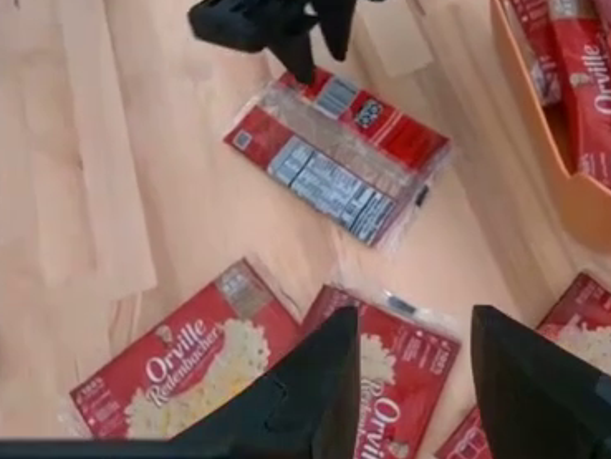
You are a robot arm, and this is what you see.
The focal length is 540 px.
Of the surface at [103, 333] and the surface at [393, 355], the lower depth value goes to the surface at [393, 355].
The estimated distance from the bags at [375, 388] to the surface at [562, 171] is 7.2 inches.
The estimated distance from the surface at [90, 106] to the surface at [184, 410] is 11.6 inches.
